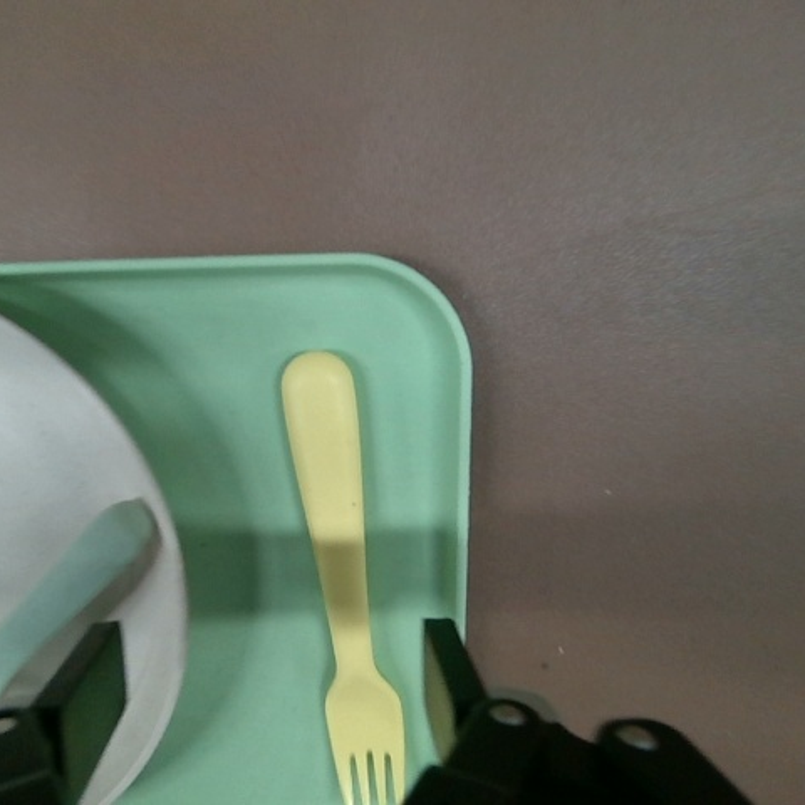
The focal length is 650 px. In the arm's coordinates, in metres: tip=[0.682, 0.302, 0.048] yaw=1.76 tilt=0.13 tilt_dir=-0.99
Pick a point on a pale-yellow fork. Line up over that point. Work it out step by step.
Pale-yellow fork: at (344, 555)
Going straight down, the gripper lands at: (299, 562)
Error right in the image ~ 0.014 m
Error up in the image ~ 0.005 m
Image right, in the arm's axes = (cos(yaw), sin(yaw)) = (cos(1.76), sin(1.76)) = (-0.188, 0.982)
Image up, in the arm's axes = (-sin(yaw), cos(yaw)) = (-0.982, -0.188)
Move = error right * image right + error up * image up = 0.014 * (-0.188, 0.982) + 0.005 * (-0.982, -0.188) = (-0.008, 0.013) m
Target = tip + move = (0.682, 0.302) + (-0.008, 0.013) = (0.674, 0.315) m
Length of the move = sqrt((-0.008)**2 + 0.013**2) = 0.015 m
Lined up before the move (within 0.02 m)? 0.015 < 0.02, so yes
